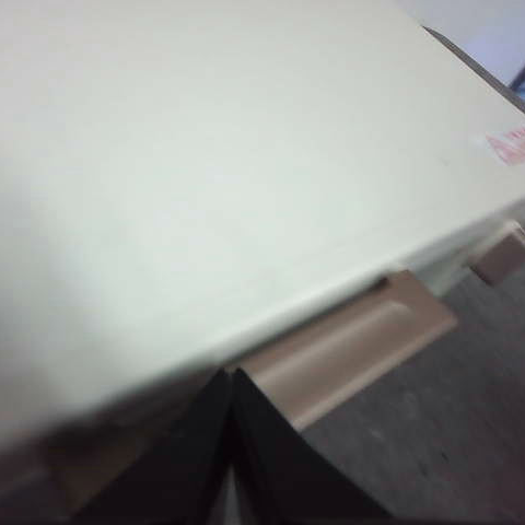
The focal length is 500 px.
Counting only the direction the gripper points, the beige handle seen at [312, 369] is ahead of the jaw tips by 0.017 m.
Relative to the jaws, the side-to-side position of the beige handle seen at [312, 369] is 0.022 m to the right.
